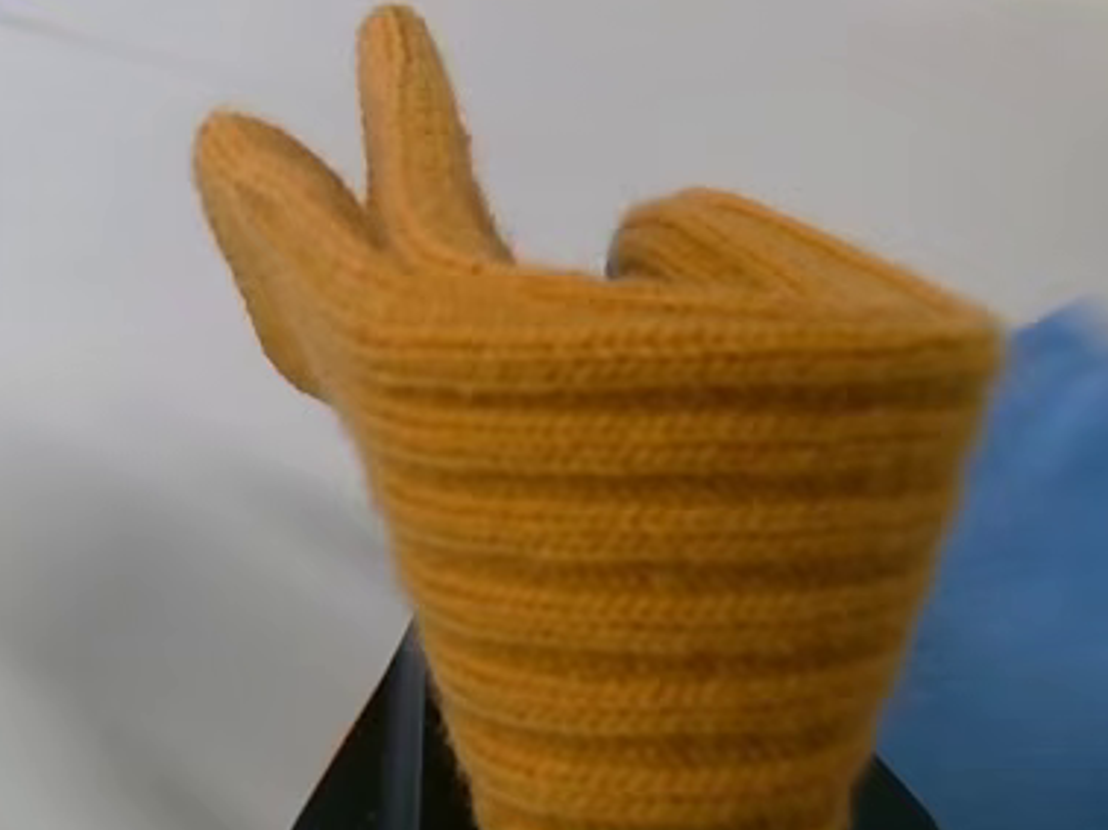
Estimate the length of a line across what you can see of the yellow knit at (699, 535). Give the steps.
Real size ≈ 2.9 cm
Edges: (423, 641), (977, 430)
Size in the image = √((977 − 423)² + (641 − 430)²) = 593 px
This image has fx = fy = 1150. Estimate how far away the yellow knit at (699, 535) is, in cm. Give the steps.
Distance = focal length × real size ÷ size in the image = 1150 × 2.9 ÷ 593 = 5.6 cm
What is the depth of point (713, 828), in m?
0.05
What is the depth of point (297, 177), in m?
0.08
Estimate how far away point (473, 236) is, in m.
0.06
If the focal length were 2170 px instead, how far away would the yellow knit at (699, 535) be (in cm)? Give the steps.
Distance = focal length × real size ÷ size in the image = 2170 × 2.9 ÷ 593 = 10.6 cm
